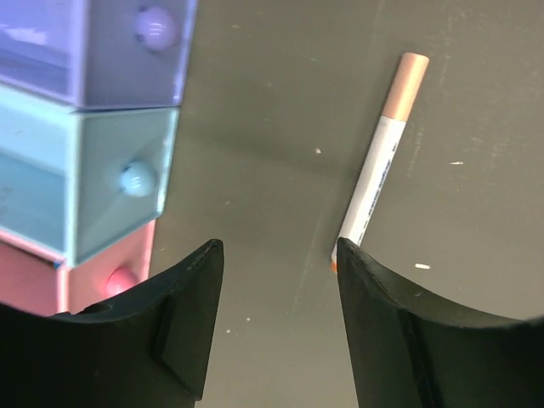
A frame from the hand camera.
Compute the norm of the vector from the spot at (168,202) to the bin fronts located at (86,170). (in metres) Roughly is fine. Approximately 0.08m.
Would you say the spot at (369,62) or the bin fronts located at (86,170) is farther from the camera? The spot at (369,62).
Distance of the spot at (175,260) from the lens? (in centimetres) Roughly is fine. Approximately 24cm.
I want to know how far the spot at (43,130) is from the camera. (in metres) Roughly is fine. Approximately 0.22m.
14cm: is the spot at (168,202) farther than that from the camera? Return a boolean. True
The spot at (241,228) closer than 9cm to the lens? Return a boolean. False
